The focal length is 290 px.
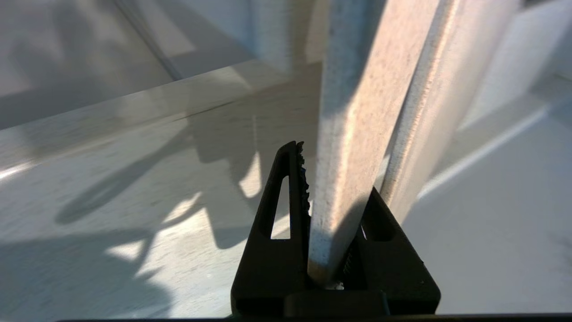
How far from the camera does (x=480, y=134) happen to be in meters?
0.41

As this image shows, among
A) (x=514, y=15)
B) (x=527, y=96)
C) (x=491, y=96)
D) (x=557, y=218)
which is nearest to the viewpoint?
(x=514, y=15)

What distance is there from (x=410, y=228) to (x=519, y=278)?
0.11 m

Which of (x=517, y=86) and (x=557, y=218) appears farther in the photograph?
(x=517, y=86)

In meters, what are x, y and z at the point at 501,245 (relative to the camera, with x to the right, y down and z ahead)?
(0.226, 0.088, 0.303)

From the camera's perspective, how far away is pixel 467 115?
0.38 metres

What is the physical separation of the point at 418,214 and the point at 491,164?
142 millimetres

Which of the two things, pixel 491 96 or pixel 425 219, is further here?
pixel 491 96

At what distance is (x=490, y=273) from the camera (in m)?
0.28

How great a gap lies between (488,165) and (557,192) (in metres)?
0.08

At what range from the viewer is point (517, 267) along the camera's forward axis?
11.24 inches

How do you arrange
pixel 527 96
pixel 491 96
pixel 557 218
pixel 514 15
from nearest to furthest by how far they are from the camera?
pixel 514 15 → pixel 557 218 → pixel 491 96 → pixel 527 96

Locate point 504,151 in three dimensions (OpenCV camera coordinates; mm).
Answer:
(298, -15, 394)

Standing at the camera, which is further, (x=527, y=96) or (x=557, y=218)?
(x=527, y=96)

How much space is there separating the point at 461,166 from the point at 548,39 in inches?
7.56

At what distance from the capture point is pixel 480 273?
28.3cm

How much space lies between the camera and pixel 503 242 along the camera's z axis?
305 millimetres

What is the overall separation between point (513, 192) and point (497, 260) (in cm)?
10.5

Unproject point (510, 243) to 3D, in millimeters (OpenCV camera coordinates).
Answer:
(236, 86, 304)

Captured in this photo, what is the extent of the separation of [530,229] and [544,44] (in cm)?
23.5

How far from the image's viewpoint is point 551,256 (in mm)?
292

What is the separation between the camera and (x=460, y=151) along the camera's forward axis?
15.17 inches

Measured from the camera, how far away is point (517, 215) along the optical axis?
32.7 cm
